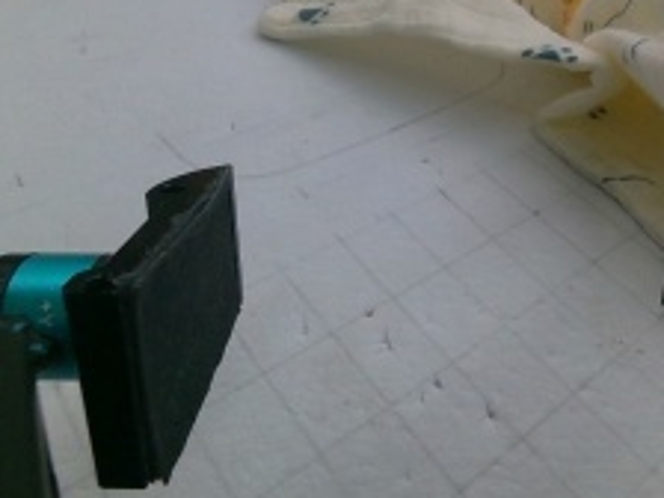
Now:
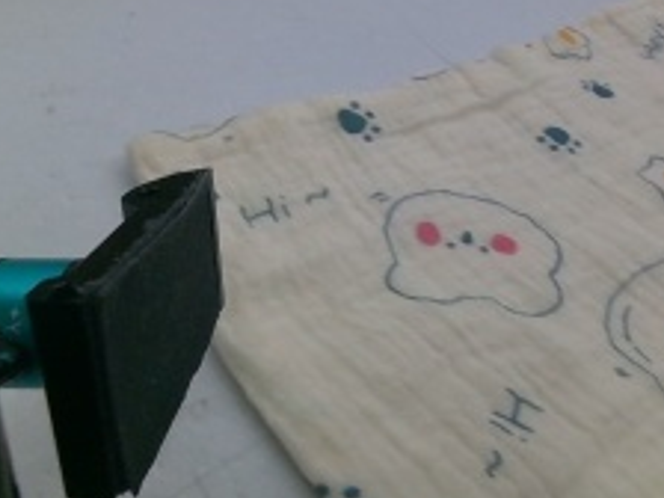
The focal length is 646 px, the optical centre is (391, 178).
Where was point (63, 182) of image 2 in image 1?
[96, 102]
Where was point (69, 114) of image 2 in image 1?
[99, 54]
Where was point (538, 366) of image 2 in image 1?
[509, 226]
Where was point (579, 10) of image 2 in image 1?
out of view
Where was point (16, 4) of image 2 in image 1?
out of view
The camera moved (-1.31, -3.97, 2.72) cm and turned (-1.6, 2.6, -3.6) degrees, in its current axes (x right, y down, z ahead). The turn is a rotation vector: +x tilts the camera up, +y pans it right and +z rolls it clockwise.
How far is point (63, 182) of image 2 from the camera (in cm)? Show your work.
Same point in image 1: (96, 102)
Lens distortion: small
With the camera's turn undone = (96, 102) rotated by (1.6, -2.6, 3.6) degrees = (65, 62)
Shift in y = 62 − 182 = -120 px
Pixels from centre = 62 − 178 = -116 px
Depth = (focal length × move down − pixels from centre × move ahead) / shift = (646 × (-3.97) − (-116) × 2.72) / (-120) = (-2564.62 − (-315.52)) / (-120) = -2249.1 / (-120) = 18.7 cm
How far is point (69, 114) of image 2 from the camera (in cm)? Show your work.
Same point in image 1: (99, 54)
Lens distortion: small
With the camera's turn undone = (99, 54) rotated by (1.6, -2.6, 3.6) degrees = (70, 13)
Shift in y = 13 − 114 = -101 px
Pixels from centre = 13 − 178 = -165 px
Depth = (focal length × move down − pixels from centre × move ahead) / shift = (646 × (-3.97) − (-165) × 2.72) / (-101) = (-2564.62 − (-448.8)) / (-101) = -2115.82 / (-101) = 20.9 cm
